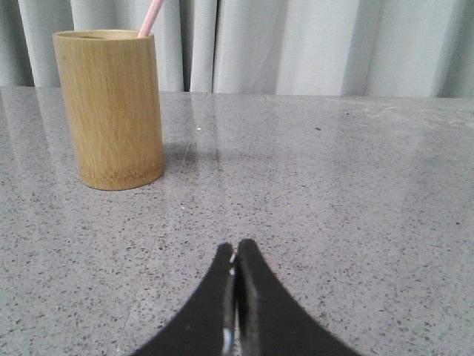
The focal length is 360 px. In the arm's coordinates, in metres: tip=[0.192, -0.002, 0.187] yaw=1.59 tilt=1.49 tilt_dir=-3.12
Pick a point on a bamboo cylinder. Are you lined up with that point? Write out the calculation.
Bamboo cylinder: pixel (106, 66)
Where the gripper would land if it went straight down: below the image
Gap right in the image ≈ -0.101 m
Gap up in the image ≈ 0.194 m
Image right, in the arm's axes = (cos(yaw), sin(yaw)) = (cos(1.59), sin(1.59)) = (-0.019, 1.000)
Image up, in the arm's axes = (-sin(yaw), cos(yaw)) = (-1.000, -0.019)
Move = gap right × image right + gap up × image up = -0.101 × (-0.019, 1.000) + 0.194 × (-1.000, -0.019) = (-0.192, -0.105) m
Goal = tip + move = (0.192, -0.002) + (-0.192, -0.105) = (0.000, -0.107) m
Distance to move = √((-0.192)² + (-0.105)²) = 0.219 m
Lined up (within 0.02 m)? 0.219 ≥ 0.02, so no
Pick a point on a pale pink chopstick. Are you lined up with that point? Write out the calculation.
Pale pink chopstick: pixel (147, 26)
Where the gripper would land if it went straight down: below the image
Gap right in the image ≈ -0.074 m
Gap up in the image ≈ 0.223 m
Image right, in the arm's axes = (cos(yaw), sin(yaw)) = (cos(1.59), sin(1.59)) = (-0.019, 1.000)
Image up, in the arm's axes = (-sin(yaw), cos(yaw)) = (-1.000, -0.019)
Move = gap right × image right + gap up × image up = -0.074 × (-0.019, 1.000) + 0.223 × (-1.000, -0.019) = (-0.222, -0.078) m
Goal = tip + move = (0.192, -0.002) + (-0.222, -0.078) = (-0.030, -0.080) m
Distance to move = √((-0.222)² + (-0.078)²) = 0.235 m
Lined up (within 0.02 m)? 0.235 ≥ 0.02, so no
